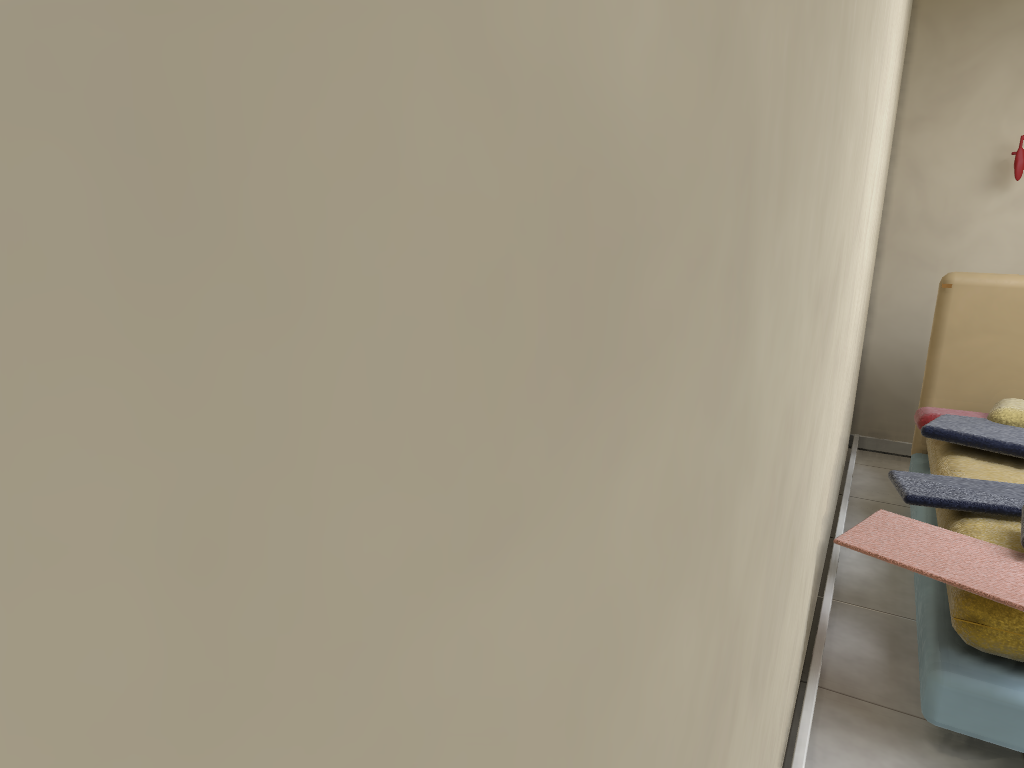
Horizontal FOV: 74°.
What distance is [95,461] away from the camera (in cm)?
7.8

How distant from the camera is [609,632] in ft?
0.87

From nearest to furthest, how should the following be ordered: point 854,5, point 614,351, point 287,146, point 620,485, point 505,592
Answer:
point 287,146, point 505,592, point 614,351, point 620,485, point 854,5

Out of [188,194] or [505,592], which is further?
[505,592]

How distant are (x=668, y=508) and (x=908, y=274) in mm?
4591

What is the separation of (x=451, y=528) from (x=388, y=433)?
34 mm

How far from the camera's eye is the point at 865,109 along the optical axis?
1282 millimetres

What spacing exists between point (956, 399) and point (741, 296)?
12.568 ft

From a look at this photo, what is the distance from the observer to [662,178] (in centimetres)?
24.8

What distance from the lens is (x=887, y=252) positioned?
4224 mm

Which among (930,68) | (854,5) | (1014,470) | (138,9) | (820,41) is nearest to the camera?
(138,9)

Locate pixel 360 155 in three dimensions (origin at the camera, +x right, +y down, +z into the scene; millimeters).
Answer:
(-24, -36, 109)

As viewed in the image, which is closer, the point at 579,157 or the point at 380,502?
the point at 380,502

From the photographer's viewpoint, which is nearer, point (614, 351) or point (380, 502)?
point (380, 502)

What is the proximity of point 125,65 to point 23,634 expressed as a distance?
0.06 m

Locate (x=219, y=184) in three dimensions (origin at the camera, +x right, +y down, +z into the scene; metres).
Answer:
(-0.037, -0.025, 0.087)

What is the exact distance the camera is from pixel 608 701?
27.6cm

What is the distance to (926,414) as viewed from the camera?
327.6 cm

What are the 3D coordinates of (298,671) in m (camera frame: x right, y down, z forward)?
(-0.035, 0.047, 0.112)

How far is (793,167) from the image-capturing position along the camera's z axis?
541 millimetres

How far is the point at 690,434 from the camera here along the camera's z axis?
13.51 inches

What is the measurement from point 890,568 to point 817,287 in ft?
8.66

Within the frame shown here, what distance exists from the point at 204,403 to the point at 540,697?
159mm
